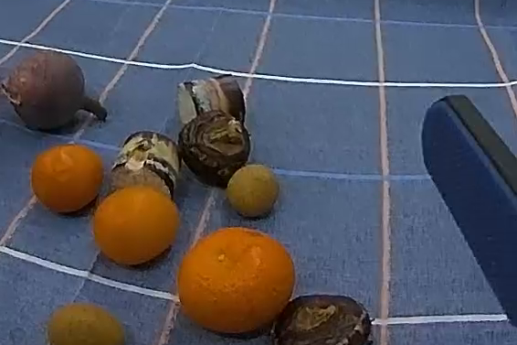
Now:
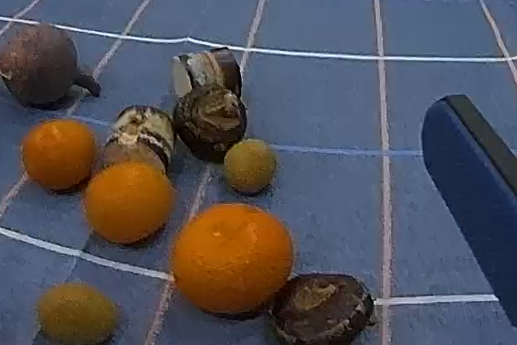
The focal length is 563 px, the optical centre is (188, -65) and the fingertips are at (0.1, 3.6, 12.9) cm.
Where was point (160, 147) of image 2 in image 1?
[165, 172]
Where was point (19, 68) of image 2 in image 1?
[28, 93]
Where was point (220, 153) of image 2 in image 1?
[224, 178]
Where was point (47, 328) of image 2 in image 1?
out of view
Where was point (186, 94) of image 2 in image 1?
[191, 121]
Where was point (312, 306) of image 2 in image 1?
[312, 326]
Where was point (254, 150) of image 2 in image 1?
[257, 175]
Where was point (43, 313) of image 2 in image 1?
[52, 332]
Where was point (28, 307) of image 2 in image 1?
[38, 326]
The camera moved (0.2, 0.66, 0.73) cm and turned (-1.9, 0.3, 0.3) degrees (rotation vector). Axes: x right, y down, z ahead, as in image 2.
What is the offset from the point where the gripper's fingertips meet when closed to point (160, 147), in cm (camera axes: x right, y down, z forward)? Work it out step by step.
Same point in image 1: (165, 172)
Lens distortion: too large to triangulate
Depth by eye ~ 24.9 cm
Right of the camera ~ -1.3 cm
Down from the camera ~ 9.9 cm
From the fingertips = (right, down, depth) - fingertips = (-1.3, 9.9, 24.9) - (0.1, 3.6, 12.9) = (-1.4, 6.3, 12.0) cm
If I closed now, would that point be between the fingertips? no
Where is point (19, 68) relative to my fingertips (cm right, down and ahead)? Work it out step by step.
Same point in image 1: (28, 93)
Lens distortion: too large to triangulate
Depth by eye ~ 30.0 cm
Right of the camera ~ -9.5 cm
Down from the camera ~ 7.4 cm
From the fingertips = (right, down, depth) - fingertips = (-9.5, 7.4, 30.0) - (0.1, 3.6, 12.9) = (-9.6, 3.8, 17.1) cm
If I closed now, would that point be between the fingertips? no
